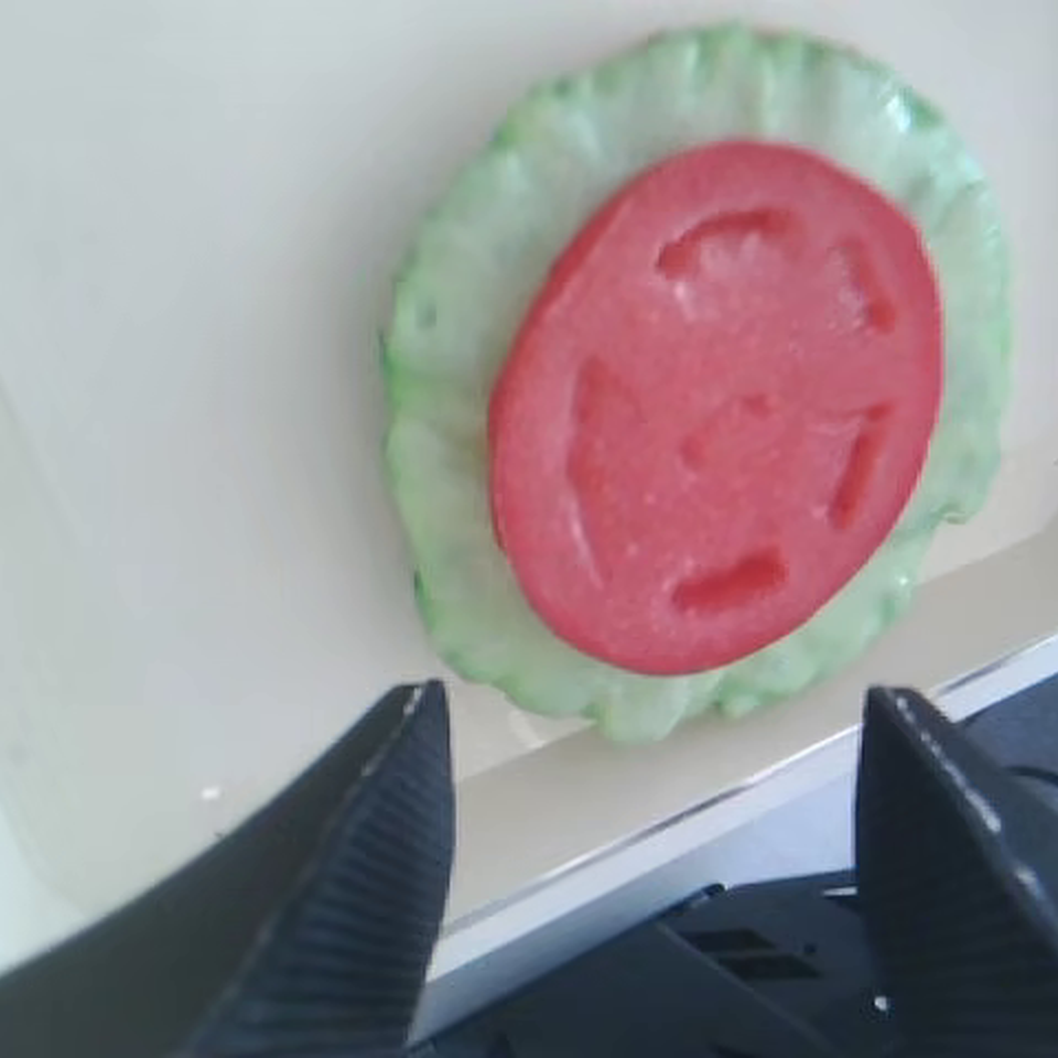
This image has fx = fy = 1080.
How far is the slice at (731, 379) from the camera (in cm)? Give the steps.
Physical span ~ 8.4 cm
Edge pixels: (593, 655), (837, 168)
Apparent span = sqrt((837 - 593)**2 + (655 - 168)**2) = 545 px
Depth = focal length * physical span / apparent span = 1080 * 8.4 / 545 = 16.6 cm
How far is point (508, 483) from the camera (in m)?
0.15
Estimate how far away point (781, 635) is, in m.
0.19
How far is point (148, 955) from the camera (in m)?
0.07
